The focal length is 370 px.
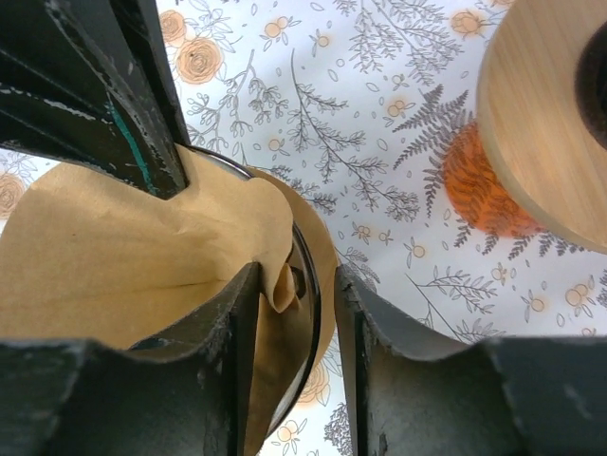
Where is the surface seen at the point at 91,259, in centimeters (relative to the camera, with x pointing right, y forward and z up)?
(-8.0, 14.1, -1.2)

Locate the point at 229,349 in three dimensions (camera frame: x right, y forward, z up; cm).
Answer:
(-1.6, 8.3, -2.7)

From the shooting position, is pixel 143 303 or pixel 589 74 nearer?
pixel 589 74

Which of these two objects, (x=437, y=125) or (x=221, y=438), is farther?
(x=437, y=125)

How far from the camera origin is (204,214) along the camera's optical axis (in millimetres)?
139

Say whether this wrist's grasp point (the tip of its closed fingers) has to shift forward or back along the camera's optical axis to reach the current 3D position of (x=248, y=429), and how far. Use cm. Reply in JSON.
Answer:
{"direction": "back", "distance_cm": 3.0}

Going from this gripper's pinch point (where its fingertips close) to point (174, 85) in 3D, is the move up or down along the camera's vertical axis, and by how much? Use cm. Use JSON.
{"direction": "up", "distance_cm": 6.2}

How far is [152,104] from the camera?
0.101 metres

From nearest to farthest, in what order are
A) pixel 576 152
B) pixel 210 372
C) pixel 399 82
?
pixel 210 372 → pixel 576 152 → pixel 399 82

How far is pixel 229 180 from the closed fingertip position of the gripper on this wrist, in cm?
4.8

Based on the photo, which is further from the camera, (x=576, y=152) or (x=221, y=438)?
(x=576, y=152)

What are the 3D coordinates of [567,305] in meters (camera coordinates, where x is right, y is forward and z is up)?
(0.184, 0.254, -0.052)

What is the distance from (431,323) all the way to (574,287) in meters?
0.100

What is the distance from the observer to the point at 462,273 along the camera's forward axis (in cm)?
26.4

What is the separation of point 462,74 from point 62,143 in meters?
0.267

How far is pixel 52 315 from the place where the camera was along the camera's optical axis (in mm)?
135

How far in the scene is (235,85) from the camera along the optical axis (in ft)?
0.971

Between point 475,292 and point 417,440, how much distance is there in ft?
0.760

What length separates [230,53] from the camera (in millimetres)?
298

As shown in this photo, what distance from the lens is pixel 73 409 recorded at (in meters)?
0.033

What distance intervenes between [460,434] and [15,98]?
11.7 cm

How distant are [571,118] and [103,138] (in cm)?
15.3

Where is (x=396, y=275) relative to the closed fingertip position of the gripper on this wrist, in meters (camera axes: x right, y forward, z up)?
(0.071, 0.121, -0.016)

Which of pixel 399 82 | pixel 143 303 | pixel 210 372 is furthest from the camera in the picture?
pixel 399 82

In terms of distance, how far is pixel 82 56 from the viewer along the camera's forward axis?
81 mm

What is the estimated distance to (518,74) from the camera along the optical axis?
0.132m

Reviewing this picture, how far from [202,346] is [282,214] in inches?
2.29
